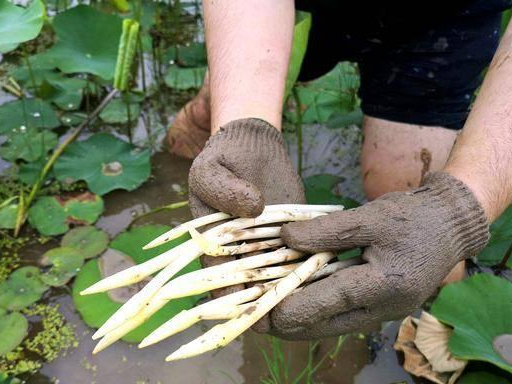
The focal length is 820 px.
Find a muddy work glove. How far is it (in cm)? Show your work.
Location: (387, 254)
Edge pixels: (271, 328), (475, 200)
Size in pixels = sqrt((475 - 271)^2 + (328 - 200)^2) = 241 px
Actual size: about 20.0 cm
Depth = focal length * actual size / size in pixels = 820 * 20.0 / 241 = 68.0 cm
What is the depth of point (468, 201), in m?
0.698
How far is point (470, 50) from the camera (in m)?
0.903
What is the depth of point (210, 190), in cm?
69.6
